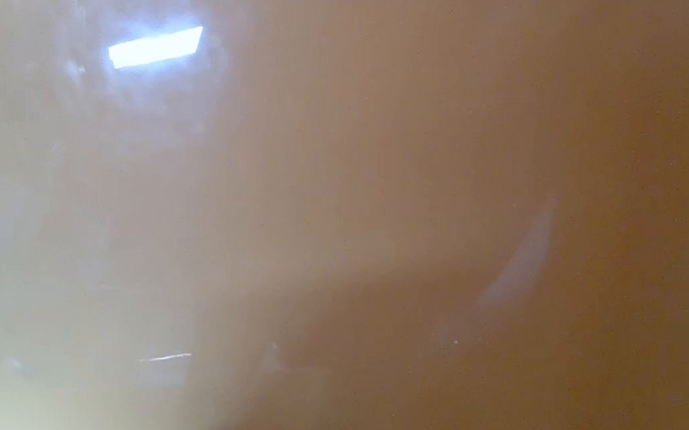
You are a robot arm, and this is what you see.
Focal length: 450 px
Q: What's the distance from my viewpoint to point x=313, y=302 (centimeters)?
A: ~8.5 centimeters
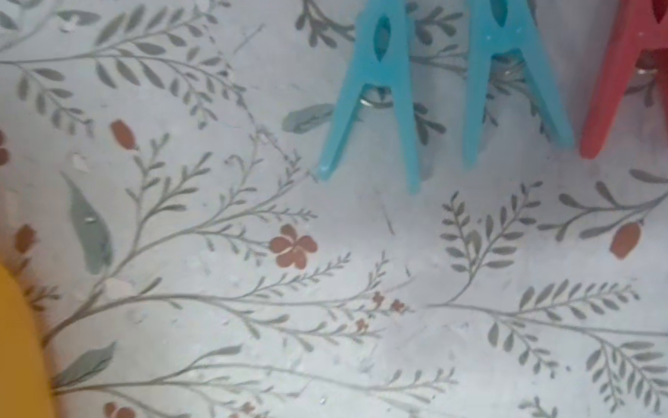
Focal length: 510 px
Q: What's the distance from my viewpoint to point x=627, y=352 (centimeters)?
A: ~15.1 centimeters
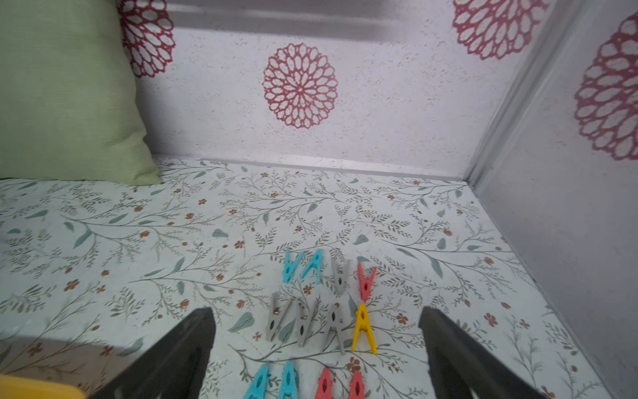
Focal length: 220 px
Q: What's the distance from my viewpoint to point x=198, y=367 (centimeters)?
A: ~8.9 centimeters
